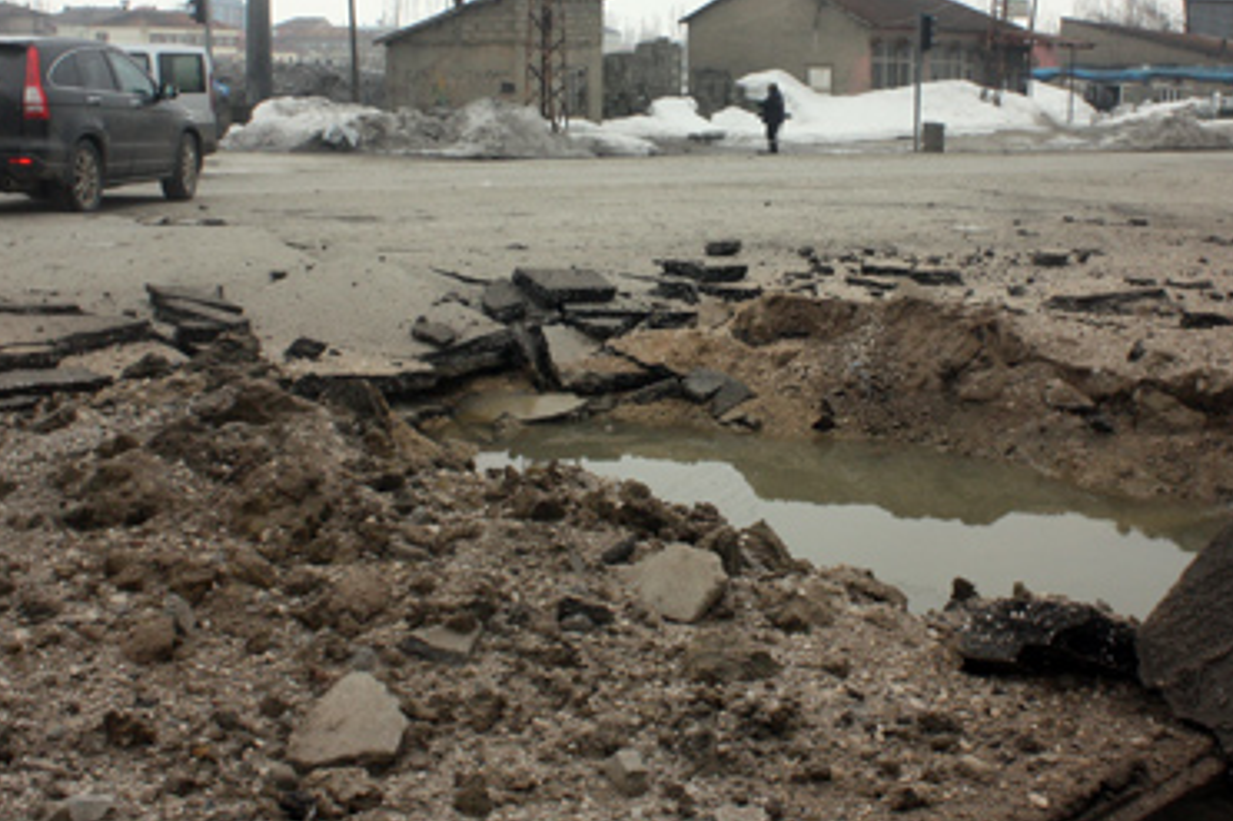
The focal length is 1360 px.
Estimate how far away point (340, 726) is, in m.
3.389
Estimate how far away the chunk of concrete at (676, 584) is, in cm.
434.4
